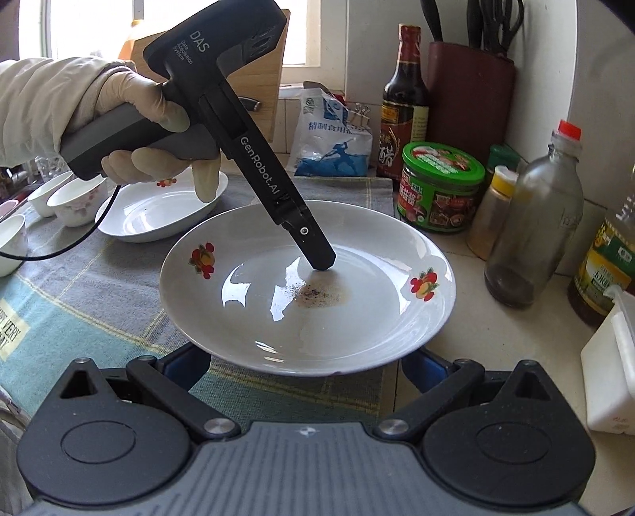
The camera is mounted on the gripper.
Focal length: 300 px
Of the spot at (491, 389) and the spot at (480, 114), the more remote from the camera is the spot at (480, 114).
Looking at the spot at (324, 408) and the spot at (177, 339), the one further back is the spot at (177, 339).
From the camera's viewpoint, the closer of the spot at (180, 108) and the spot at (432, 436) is the spot at (432, 436).
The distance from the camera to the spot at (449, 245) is 30.0 cm.
